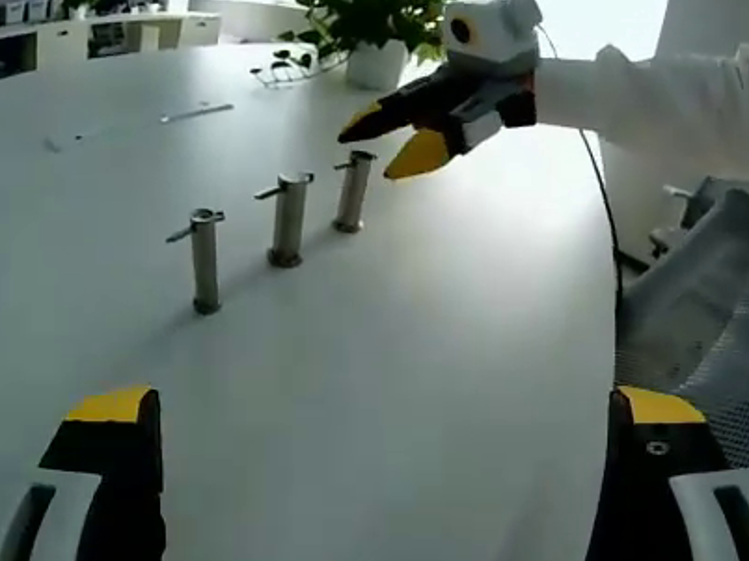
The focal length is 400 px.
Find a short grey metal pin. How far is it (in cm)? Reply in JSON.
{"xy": [358, 164], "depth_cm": 30.7}
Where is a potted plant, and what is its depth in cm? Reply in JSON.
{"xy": [379, 10], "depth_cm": 76.6}
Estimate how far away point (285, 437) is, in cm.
16.3
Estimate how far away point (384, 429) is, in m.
0.179
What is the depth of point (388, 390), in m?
0.201
